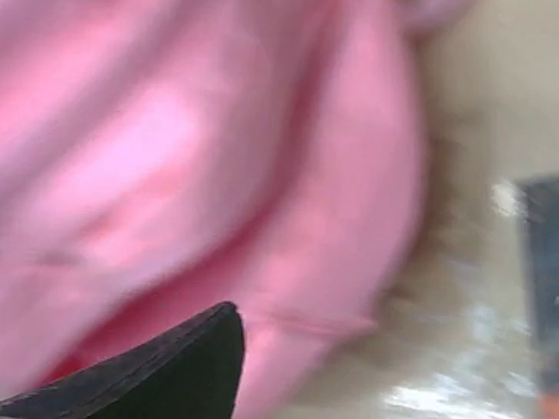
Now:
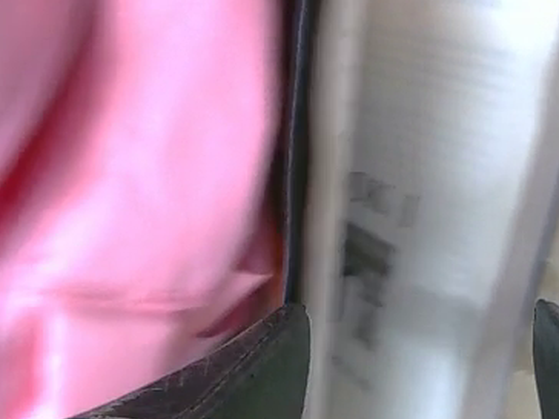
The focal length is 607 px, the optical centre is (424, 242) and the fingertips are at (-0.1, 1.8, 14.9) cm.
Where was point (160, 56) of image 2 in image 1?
[357, 171]
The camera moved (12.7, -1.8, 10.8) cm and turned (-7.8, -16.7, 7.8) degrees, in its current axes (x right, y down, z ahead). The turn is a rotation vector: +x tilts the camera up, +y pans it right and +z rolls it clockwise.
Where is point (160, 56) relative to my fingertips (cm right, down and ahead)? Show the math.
Match in image 1: (357, 171)
Lens distortion: small
Without the rotation = (357, 171) rotated by (7.8, 16.7, -7.8) degrees = (520, 82)
Disparity in x = 520 − 160 = 360 px
Pixels from centre = 520 − 424 = 96 px
Depth = (focal length × move right − pixels from centre × move ahead) ÷ disparity = (607 × 12.7 − 96 × 10.8) ÷ 360 = (7708.9 − 1036.8) ÷ 360 = 6672.1 ÷ 360 = 18.5 cm
Right of the camera = (x − centre x) × depth ÷ focal length = (160 − 424) × 18.5 ÷ 607 = -8.0 cm
Down from the camera = (y − centre y) × depth ÷ focal length = (56 − 242) × 18.5 ÷ 607 = -5.7 cm
Offset = (right, down, depth) − fingertips = (-8.0, -5.7, 18.5) − (-0.1, 1.8, 14.9) = (-7.9, -7.5, 3.6) cm
Between the fingers? no
